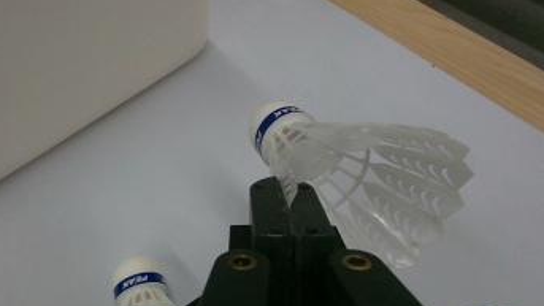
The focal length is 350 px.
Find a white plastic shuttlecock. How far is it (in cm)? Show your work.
Position in the image: (387, 173)
Edges: (271, 172), (462, 206)
Span in the image = sqrt((462 - 271)^2 + (206 - 172)^2) = 194 px
Actual span: about 7.1 cm
Depth = focal length * actual span / span in the image = 350 * 7.1 / 194 = 12.8 cm
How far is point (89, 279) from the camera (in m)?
0.189
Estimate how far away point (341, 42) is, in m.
0.285
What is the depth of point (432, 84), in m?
0.265
